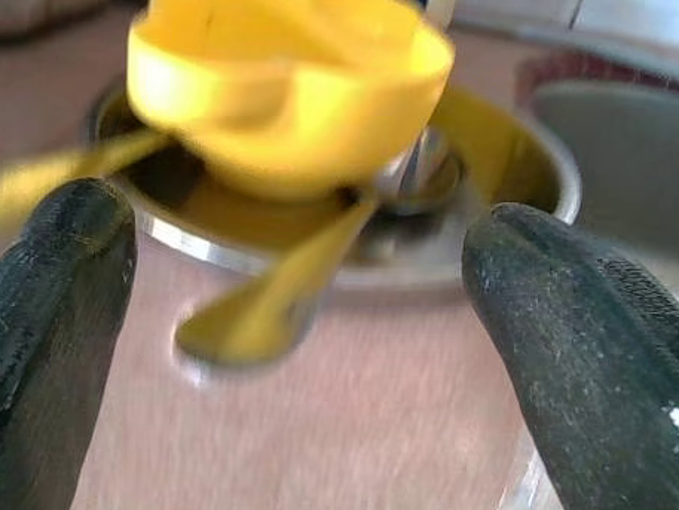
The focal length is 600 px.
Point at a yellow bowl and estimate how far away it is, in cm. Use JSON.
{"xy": [296, 84], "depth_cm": 16.5}
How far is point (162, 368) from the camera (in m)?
0.147
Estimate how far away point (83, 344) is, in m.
0.074
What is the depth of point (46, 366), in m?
0.064
